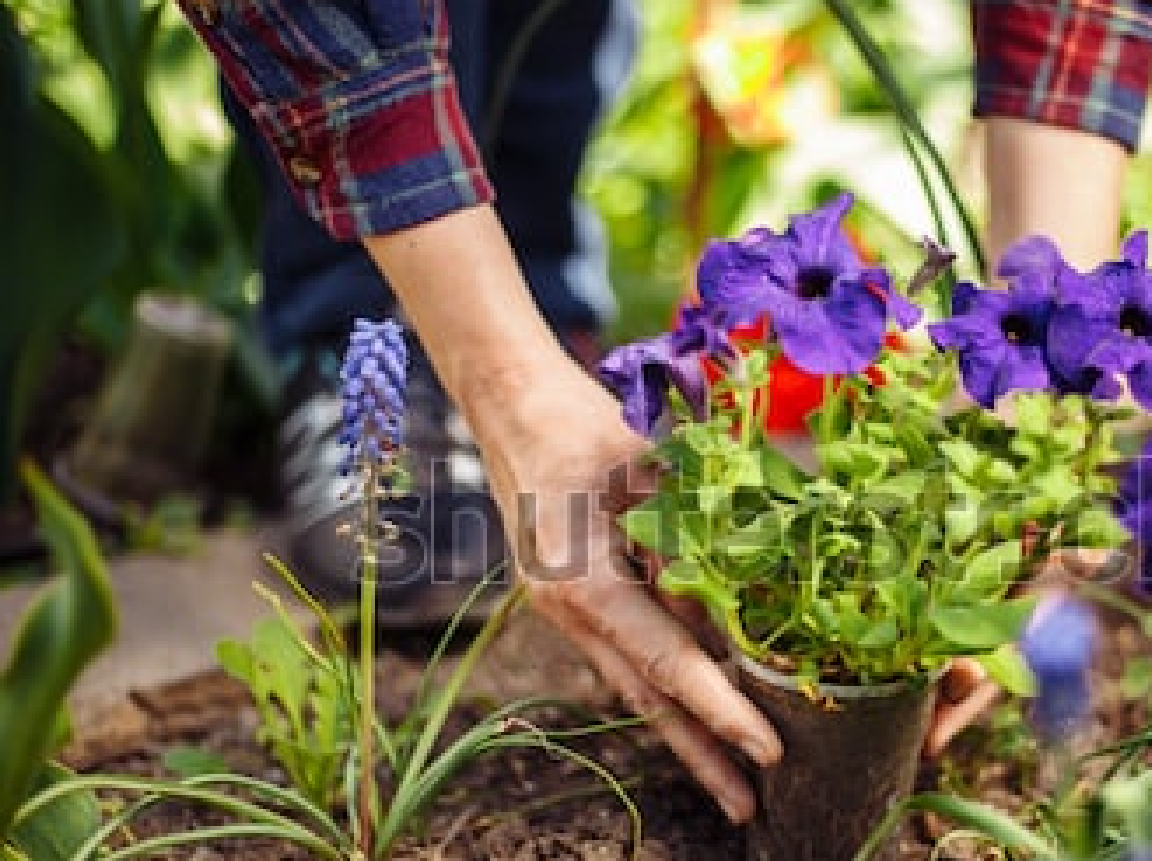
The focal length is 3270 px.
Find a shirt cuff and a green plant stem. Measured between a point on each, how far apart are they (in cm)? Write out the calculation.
Shirt cuff: at (379, 152), depth ≈ 129.7 cm
Green plant stem: at (369, 673), depth ≈ 126.1 cm
Offset in the image plane ≈ 20.6 cm
Depth offset = 129.7 - 126.1 = 3.6 cm
Straight-line distance = √(offset in the image plane² + depth offset²) = √(20.6² + 3.6²) = 20.9 cm
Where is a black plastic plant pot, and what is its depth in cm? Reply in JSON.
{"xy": [831, 782], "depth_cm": 128.5}
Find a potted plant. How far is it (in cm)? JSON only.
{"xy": [901, 488], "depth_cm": 122.8}
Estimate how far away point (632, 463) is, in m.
1.29
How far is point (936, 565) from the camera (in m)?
1.24
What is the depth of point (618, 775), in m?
1.41
